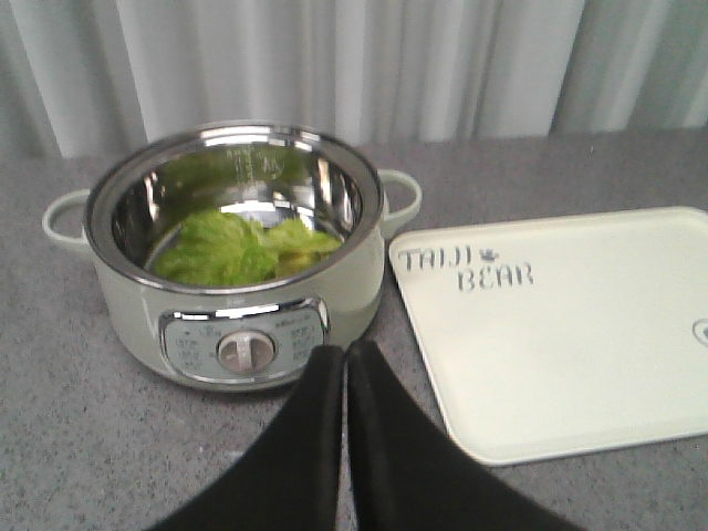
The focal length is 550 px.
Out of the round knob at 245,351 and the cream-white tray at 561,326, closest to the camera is the round knob.
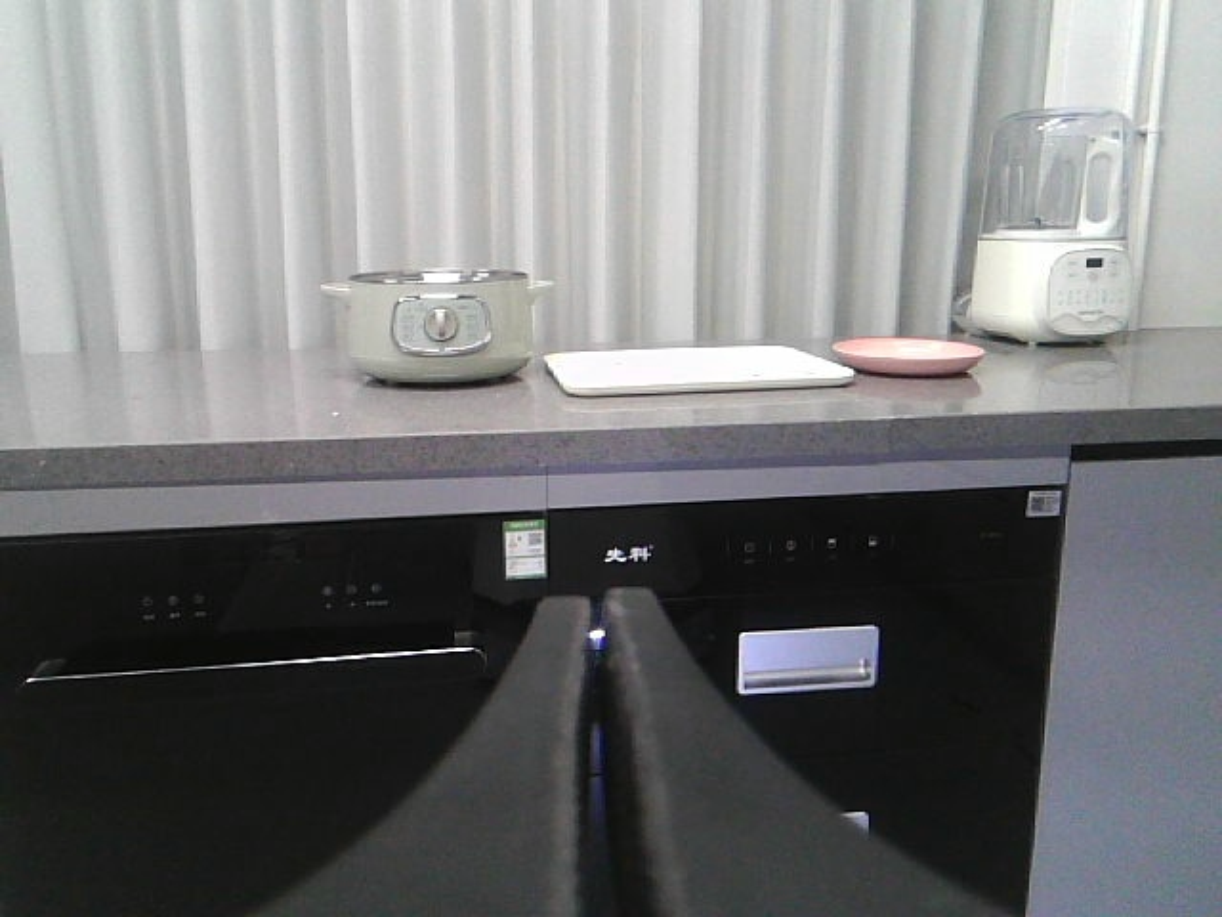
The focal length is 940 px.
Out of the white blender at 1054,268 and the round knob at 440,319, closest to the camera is the round knob.
